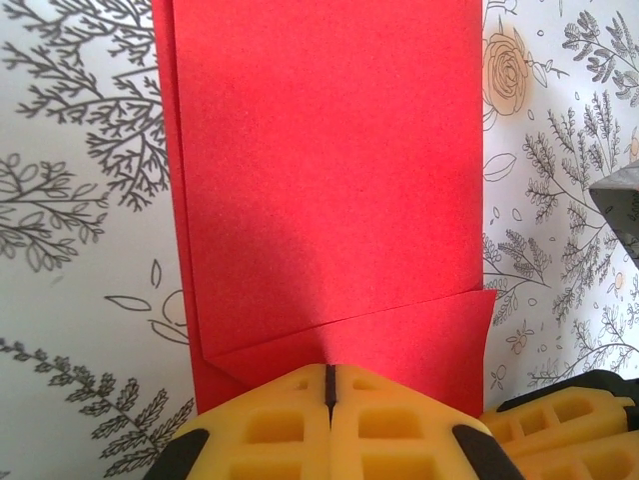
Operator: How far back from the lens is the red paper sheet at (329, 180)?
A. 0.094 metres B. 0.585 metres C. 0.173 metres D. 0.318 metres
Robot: A
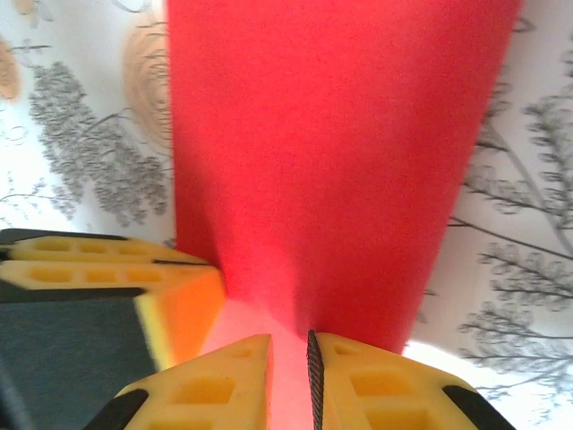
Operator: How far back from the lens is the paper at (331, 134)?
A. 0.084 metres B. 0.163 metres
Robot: A
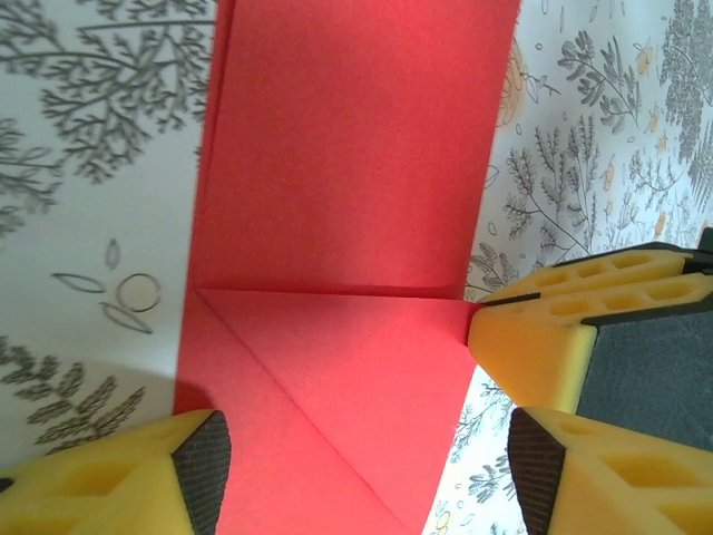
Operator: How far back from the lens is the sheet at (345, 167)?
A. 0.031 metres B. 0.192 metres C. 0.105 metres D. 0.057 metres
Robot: C
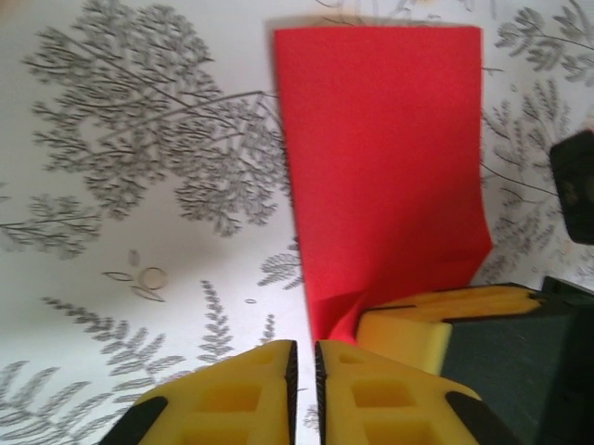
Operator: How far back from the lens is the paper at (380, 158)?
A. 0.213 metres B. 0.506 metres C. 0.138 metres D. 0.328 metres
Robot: C
